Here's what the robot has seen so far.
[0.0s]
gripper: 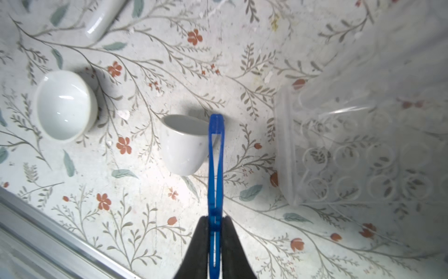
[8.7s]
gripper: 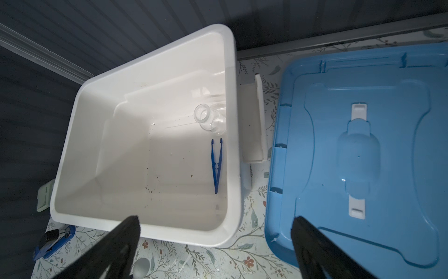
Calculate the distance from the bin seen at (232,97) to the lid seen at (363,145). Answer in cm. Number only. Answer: 22.9
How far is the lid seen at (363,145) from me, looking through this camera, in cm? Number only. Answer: 24.0
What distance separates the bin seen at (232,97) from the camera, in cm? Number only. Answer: 16.4
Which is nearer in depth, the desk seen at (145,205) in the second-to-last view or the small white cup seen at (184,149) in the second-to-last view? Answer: small white cup
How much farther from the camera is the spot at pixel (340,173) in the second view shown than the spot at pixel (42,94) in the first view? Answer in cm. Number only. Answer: 9.1
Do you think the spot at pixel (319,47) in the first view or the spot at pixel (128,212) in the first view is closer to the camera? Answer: spot at pixel (319,47) in the first view
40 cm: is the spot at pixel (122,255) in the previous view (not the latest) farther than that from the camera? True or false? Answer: False.
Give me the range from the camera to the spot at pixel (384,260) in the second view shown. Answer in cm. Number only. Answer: 20.5
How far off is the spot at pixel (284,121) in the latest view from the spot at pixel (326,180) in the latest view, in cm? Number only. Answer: 11.3
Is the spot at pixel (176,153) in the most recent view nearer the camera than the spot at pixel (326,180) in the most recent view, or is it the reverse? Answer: spot at pixel (326,180) in the most recent view
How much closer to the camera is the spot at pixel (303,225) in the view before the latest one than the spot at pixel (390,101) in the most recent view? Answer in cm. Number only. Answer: 10.2
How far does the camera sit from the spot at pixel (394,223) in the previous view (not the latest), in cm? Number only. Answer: 12.6
